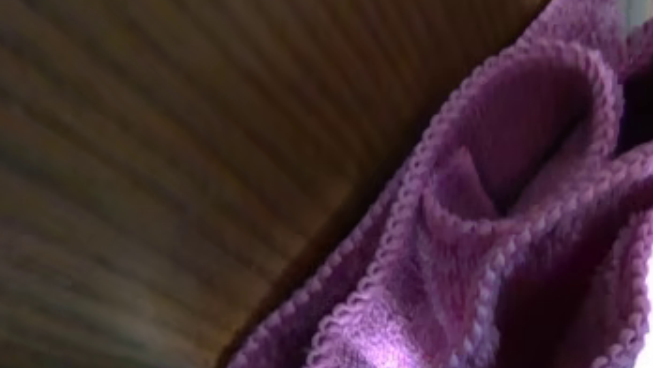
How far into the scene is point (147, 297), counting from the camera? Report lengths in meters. 0.084
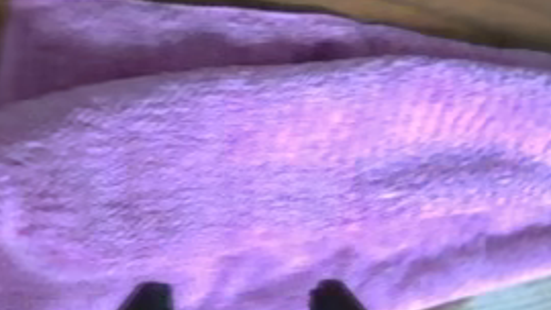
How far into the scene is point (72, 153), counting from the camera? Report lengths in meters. 0.171
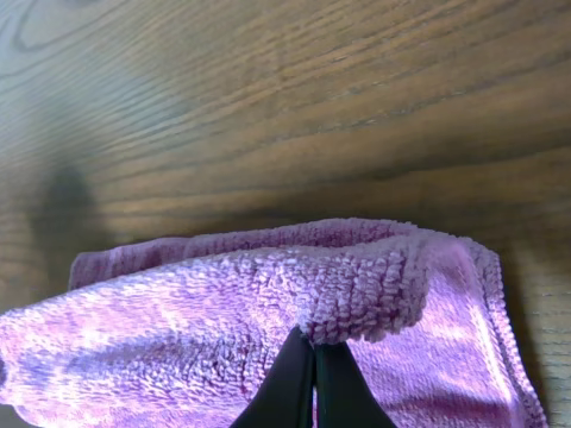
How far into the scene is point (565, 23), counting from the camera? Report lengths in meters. 0.129
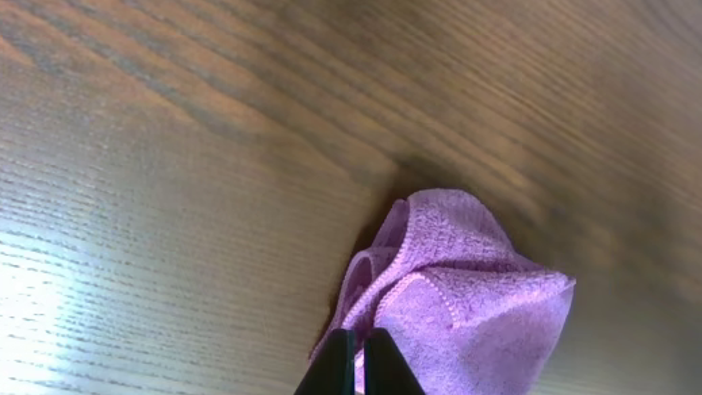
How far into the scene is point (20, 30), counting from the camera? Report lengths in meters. 0.190
